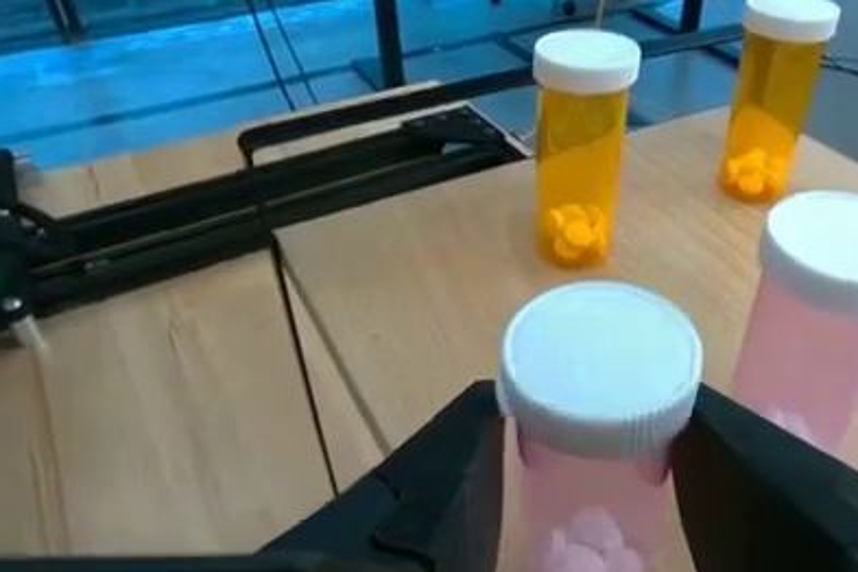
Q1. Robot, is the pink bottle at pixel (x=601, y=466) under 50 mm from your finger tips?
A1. yep

